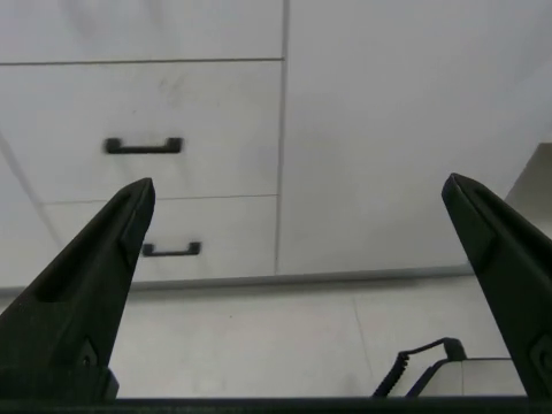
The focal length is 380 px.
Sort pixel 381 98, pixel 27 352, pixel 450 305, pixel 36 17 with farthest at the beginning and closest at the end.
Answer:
pixel 450 305
pixel 381 98
pixel 36 17
pixel 27 352

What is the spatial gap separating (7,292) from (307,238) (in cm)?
63.8

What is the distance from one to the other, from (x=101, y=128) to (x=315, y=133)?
0.921ft

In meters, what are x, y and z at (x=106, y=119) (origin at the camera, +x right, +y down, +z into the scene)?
(-0.215, -0.112, 0.478)

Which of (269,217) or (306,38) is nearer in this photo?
(306,38)

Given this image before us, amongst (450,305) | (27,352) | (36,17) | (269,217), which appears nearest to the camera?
(27,352)

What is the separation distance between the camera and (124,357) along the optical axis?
2.342ft

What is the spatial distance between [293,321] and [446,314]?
32.7 cm

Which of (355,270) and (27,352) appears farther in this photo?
(355,270)

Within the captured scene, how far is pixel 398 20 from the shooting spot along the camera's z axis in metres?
0.424

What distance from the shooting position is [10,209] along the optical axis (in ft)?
1.841

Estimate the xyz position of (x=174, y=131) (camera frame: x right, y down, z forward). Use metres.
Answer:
(-0.134, -0.099, 0.497)

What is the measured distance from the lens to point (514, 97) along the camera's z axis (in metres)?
0.504

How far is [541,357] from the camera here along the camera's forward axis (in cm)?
8.3

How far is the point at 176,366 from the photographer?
2.320 ft

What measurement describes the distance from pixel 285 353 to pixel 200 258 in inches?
10.00

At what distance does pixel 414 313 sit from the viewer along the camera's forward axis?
0.797 m

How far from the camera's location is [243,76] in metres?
0.455

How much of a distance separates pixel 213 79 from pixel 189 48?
0.044 m

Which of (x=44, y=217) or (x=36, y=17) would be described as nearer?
(x=36, y=17)

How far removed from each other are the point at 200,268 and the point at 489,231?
637 millimetres

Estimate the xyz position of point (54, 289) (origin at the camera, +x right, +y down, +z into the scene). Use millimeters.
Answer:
(-49, 18, 82)

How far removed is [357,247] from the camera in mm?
698
